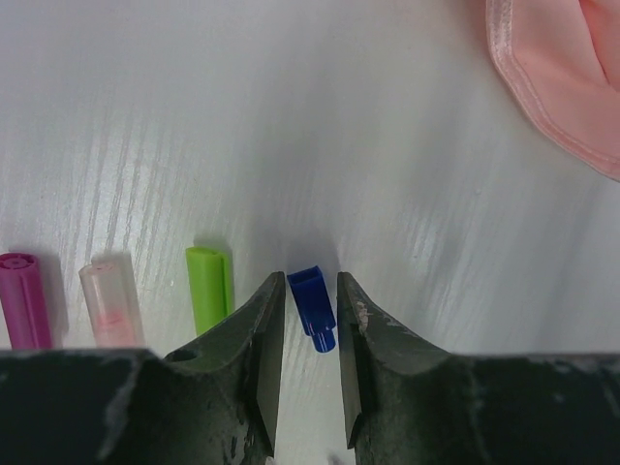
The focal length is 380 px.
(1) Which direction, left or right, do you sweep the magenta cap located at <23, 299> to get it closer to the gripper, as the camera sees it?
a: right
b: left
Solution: a
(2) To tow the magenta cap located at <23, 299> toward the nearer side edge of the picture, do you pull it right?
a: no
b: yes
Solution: a
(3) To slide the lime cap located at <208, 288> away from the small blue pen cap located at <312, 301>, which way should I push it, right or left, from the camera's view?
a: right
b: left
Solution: b
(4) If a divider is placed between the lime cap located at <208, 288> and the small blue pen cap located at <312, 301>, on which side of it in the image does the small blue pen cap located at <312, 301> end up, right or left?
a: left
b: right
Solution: b
